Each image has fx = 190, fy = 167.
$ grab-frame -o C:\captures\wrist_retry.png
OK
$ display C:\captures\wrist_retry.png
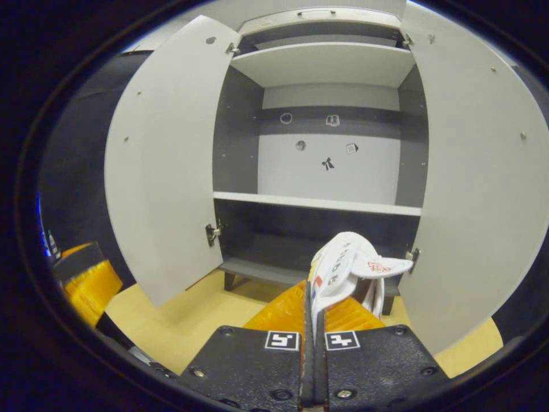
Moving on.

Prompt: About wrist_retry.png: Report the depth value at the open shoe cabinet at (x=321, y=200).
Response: Roughly 33.3 cm.

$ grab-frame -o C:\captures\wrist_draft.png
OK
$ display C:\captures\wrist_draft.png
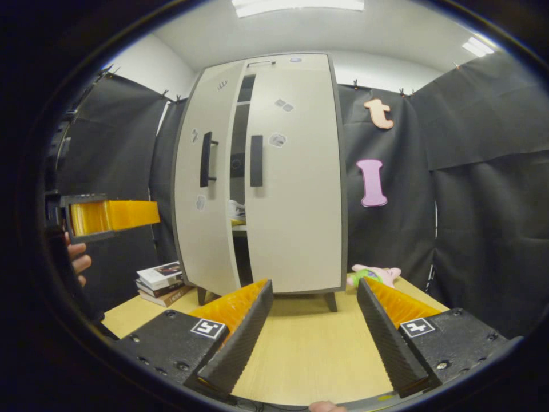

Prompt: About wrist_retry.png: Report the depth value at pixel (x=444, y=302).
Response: It's about 12.3 cm away.

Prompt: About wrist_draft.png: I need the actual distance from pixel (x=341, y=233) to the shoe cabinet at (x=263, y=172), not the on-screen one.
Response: The distance is about 27.7 cm.

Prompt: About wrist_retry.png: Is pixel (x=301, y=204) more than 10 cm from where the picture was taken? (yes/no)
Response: yes

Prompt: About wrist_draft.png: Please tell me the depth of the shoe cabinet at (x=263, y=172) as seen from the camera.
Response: Estimated at 45.4 cm.

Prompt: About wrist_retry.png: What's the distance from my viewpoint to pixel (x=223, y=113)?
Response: Depth: 41.3 cm.

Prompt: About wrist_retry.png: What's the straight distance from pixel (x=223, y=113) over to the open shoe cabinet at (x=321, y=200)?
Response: Somewhere around 35.6 cm.

